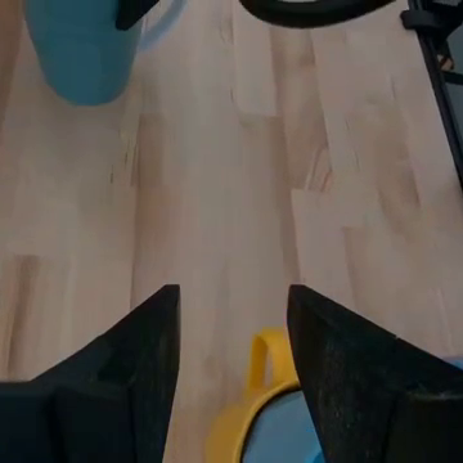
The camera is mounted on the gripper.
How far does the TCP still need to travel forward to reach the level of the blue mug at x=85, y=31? 21.8 cm in the pointing direction.
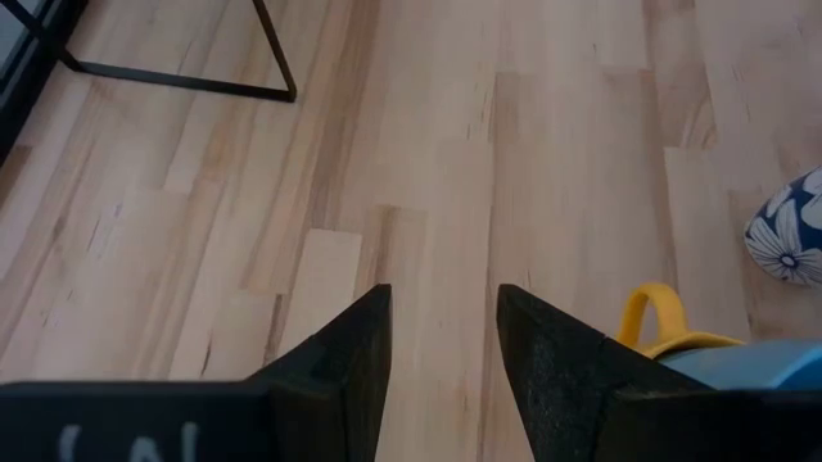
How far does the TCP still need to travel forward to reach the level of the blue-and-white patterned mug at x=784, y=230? 16.2 cm in the pointing direction.
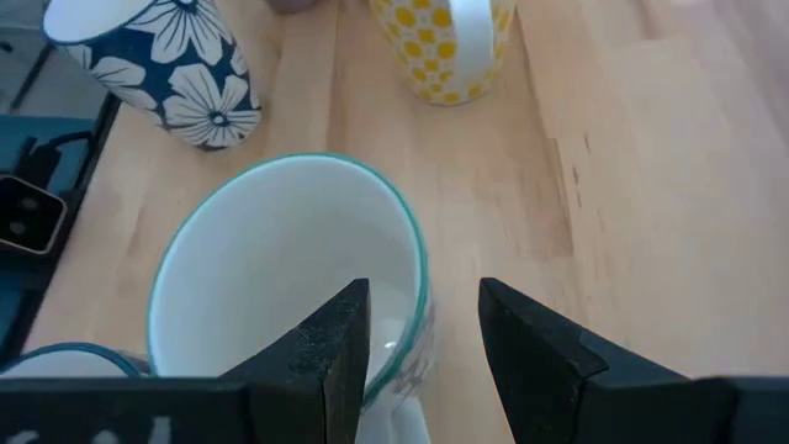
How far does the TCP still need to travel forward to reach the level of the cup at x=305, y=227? 4.0 cm in the pointing direction.
